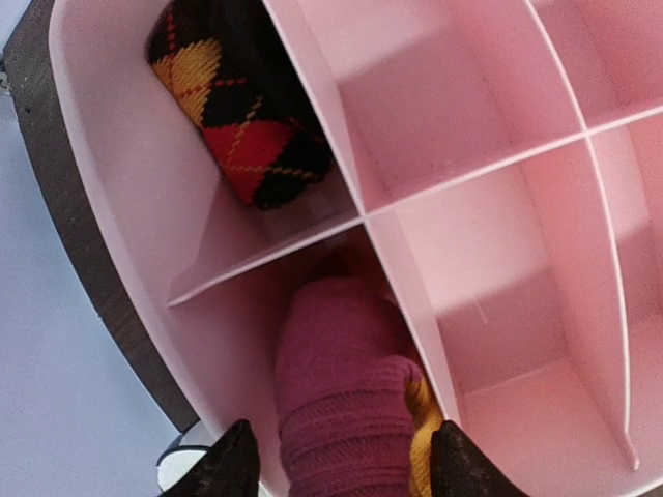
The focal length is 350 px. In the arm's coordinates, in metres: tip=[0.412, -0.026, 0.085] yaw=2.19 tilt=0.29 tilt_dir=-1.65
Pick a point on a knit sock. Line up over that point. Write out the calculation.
Knit sock: pixel (346, 425)
Going straight down, the gripper lands at: (377, 338)
Offset right in the image ≈ 0.003 m
Offset up in the image ≈ 0.018 m, ignoring height (the point only appears below the landing spot because of the viewpoint)
Image right, in the arm's axes = (cos(yaw), sin(yaw)) = (cos(2.19), sin(2.19)) = (-0.580, 0.814)
Image up, in the arm's axes = (-sin(yaw), cos(yaw)) = (-0.814, -0.580)
Move = offset right · image right + offset up · image up = 0.003 · (-0.580, 0.814) + 0.018 · (-0.814, -0.580) = (-0.016, -0.008) m
Target = tip + move = (0.412, -0.026) + (-0.016, -0.008) = (0.396, -0.034) m
Length of the move = √((-0.016)² + (-0.008)²) = 0.018 m
Lined up to begin with (within 0.02 m)? 0.018 < 0.02, so yes
